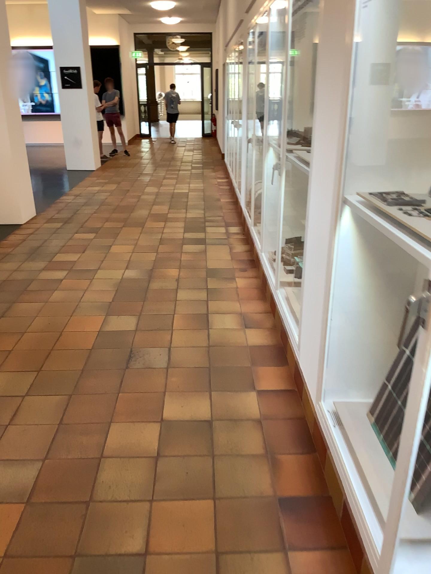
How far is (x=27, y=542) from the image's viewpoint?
1.75 metres

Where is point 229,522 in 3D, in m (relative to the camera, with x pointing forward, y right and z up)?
(1.83, 0.06, -0.93)

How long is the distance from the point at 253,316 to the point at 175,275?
3.28 ft

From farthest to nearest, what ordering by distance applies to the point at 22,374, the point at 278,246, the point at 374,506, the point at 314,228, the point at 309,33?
1. the point at 278,246
2. the point at 309,33
3. the point at 22,374
4. the point at 314,228
5. the point at 374,506

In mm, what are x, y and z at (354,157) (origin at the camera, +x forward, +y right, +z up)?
(1897, 555, 491)

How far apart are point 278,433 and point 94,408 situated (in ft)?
3.15

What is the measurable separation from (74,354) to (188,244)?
2194 mm

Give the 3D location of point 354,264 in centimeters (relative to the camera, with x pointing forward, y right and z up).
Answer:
(207, 61, 7)

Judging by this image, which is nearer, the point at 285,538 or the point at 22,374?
the point at 285,538

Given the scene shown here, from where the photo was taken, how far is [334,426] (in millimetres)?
2064

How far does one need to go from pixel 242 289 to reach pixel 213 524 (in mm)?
2348

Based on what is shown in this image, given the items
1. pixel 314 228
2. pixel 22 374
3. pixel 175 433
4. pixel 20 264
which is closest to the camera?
pixel 314 228

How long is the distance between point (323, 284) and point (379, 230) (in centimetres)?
55

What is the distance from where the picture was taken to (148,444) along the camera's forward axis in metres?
2.25

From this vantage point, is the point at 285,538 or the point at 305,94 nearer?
the point at 285,538

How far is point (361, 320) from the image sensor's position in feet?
6.95

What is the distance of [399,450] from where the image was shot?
4.28 ft

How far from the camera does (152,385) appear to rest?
106 inches

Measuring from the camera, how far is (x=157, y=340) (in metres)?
3.21

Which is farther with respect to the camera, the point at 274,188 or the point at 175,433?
the point at 274,188

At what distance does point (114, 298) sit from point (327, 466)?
2.32 m

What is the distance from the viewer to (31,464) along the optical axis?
6.98 feet

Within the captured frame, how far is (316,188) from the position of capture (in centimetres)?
201
